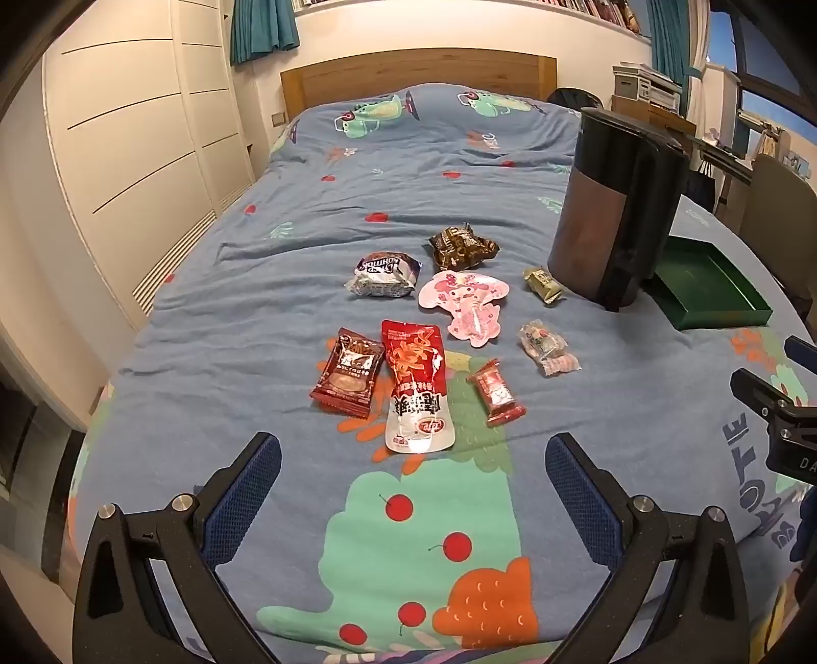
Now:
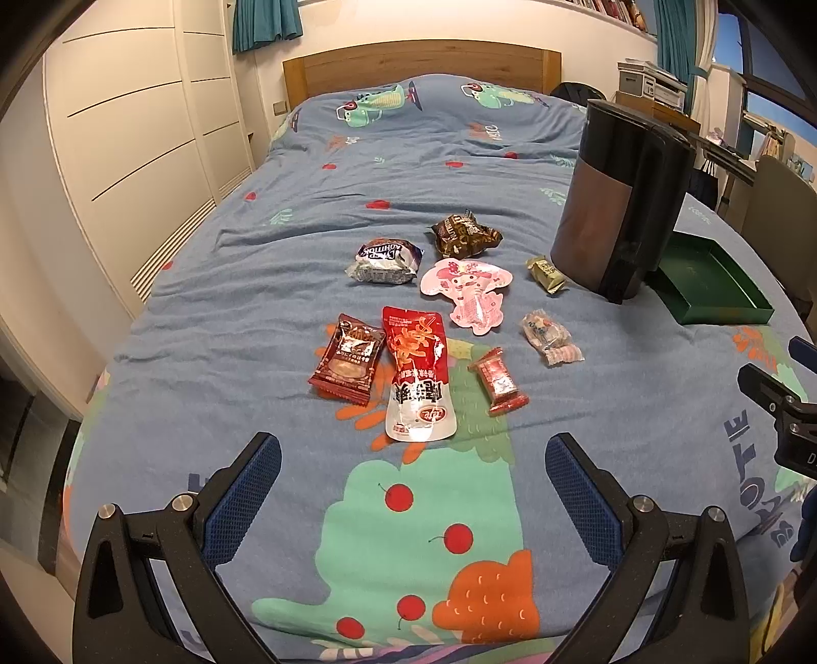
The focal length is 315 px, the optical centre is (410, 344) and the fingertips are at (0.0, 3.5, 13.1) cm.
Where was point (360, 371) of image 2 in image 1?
[360, 384]
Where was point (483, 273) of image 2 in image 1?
[481, 284]
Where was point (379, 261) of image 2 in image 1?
[377, 275]
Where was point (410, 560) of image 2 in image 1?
[411, 568]
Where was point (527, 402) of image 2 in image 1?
[524, 412]
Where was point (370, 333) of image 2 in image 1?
[370, 347]
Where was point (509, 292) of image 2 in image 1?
[506, 303]
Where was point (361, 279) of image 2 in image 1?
[360, 292]
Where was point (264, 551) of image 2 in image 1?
[271, 561]
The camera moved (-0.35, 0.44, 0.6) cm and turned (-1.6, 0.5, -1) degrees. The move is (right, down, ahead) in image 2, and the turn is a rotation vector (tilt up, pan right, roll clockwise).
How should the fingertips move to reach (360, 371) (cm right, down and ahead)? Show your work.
Match in image 1: (360, 384)
Lens distortion: small
Corrected for the turn = (360, 384) rotated by (1.6, -0.5, 1) degrees = (357, 374)
Disparity in x = 357 - 360 = -3 px, too small to triangulate
Depth ~ 28.1 cm
Right of the camera = (x - centre x) * depth / focal length = (360 - 410) * 28.1 / 315 = -4.5 cm
Down from the camera = (y - centre y) * depth / focal length = (371 - 344) * 28.1 / 315 = 2.4 cm
From the fingertips = (right, down, depth) - fingertips = (-4.5, 2.4, 28.1) - (0.0, 3.5, 13.1) = (-4.5, -1.1, 15.0) cm
Between the fingers? no
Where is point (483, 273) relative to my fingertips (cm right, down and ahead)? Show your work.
Match in image 1: (481, 284)
Lens distortion: small
Corrected for the turn = (481, 284) rotated by (1.6, -0.5, 1) degrees = (480, 276)
Disparity in x = 480 - 483 = -3 px, too small to triangulate
Depth ~ 35.4 cm
Right of the camera ~ 8.6 cm
Down from the camera ~ -8.4 cm
From the fingertips = (right, down, depth) - fingertips = (8.6, -8.4, 35.4) - (0.0, 3.5, 13.1) = (8.6, -11.9, 22.3) cm
Between the fingers? no
